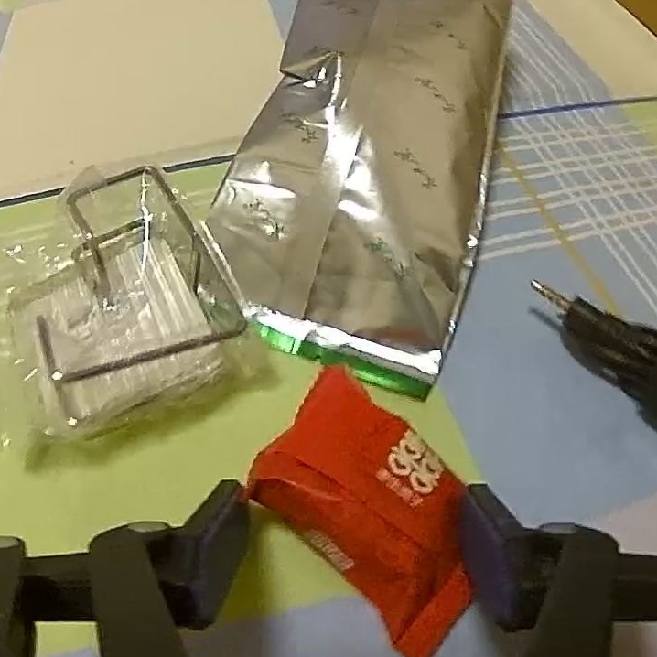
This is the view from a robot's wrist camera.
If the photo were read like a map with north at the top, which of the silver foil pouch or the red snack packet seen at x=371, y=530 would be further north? the silver foil pouch
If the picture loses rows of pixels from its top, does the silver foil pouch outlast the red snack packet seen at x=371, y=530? no
